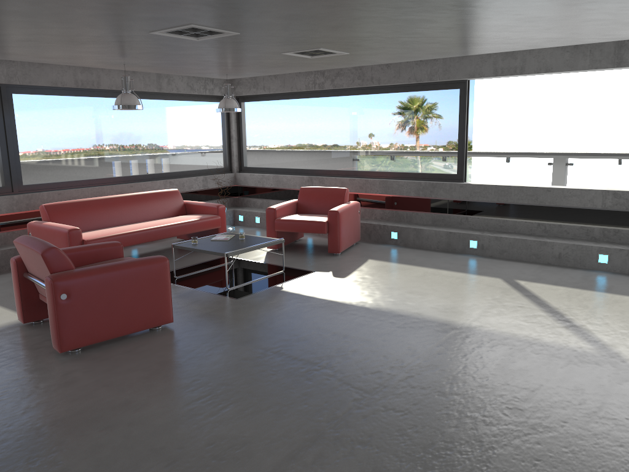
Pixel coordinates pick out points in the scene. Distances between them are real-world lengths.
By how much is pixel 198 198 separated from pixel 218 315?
17.0 feet

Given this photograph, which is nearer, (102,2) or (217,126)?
(102,2)

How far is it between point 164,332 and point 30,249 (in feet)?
4.35

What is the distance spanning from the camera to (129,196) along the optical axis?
8.13 m

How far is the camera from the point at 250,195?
10.7 m

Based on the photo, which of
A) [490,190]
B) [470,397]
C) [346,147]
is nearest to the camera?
[470,397]

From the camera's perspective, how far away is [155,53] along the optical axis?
601cm

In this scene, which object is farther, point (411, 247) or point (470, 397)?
point (411, 247)

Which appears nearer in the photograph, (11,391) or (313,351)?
(11,391)

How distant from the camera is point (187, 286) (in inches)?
253

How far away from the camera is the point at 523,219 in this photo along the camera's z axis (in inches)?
301

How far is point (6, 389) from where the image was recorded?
388 cm

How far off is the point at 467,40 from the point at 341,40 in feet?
4.25

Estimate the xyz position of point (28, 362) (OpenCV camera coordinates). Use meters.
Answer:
(-2.27, 1.01, 4.32)

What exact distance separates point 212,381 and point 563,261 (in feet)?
16.6

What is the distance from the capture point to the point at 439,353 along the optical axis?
14.3 feet

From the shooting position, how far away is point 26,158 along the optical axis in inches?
305

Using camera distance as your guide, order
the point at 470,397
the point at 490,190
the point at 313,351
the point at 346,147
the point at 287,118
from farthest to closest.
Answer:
the point at 287,118, the point at 346,147, the point at 490,190, the point at 313,351, the point at 470,397

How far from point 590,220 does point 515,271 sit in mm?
1307

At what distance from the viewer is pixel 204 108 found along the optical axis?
33.7 feet

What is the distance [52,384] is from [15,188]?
4.64m

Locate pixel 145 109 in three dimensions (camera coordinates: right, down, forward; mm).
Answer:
(-2862, -2143, 9247)

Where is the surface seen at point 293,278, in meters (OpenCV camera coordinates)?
(-0.25, 0.52, 6.69)
